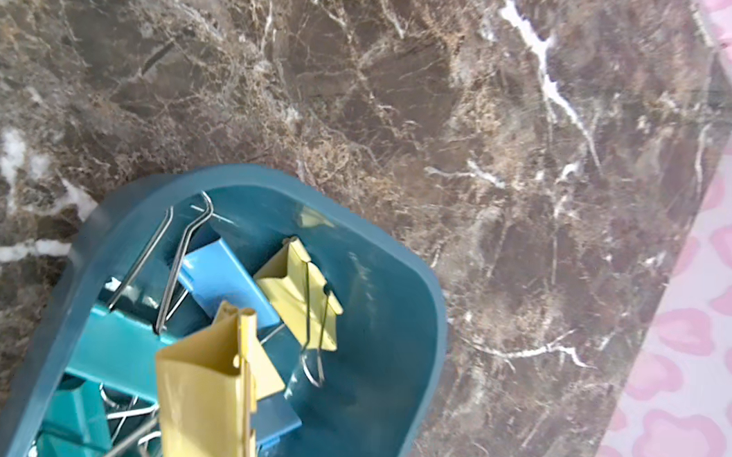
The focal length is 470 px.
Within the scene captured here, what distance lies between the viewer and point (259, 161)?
0.205 meters

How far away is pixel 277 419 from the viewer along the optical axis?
8.50 inches

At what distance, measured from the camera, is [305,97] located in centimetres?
21.6

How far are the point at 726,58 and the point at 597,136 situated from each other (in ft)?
0.733

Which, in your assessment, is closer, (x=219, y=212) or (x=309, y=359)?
(x=219, y=212)

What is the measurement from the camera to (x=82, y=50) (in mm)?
144

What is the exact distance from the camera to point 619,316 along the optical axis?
1.774ft

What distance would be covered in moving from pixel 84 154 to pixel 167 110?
36 millimetres

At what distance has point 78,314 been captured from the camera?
0.331 ft

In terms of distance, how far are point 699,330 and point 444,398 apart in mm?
450

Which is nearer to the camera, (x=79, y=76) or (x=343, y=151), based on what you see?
(x=79, y=76)

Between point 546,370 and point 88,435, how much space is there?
403 mm

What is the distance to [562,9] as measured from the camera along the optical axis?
0.342m

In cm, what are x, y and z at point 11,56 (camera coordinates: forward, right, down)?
(12.9, -11.4, -5.3)

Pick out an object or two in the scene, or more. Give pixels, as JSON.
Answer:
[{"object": "pale yellow folded-metal binder clip", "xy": [204, 414]}]

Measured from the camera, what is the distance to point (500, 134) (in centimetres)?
32.7

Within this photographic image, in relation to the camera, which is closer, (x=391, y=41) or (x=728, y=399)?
(x=391, y=41)

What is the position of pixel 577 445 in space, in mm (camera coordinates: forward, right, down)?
(558, 213, 216)
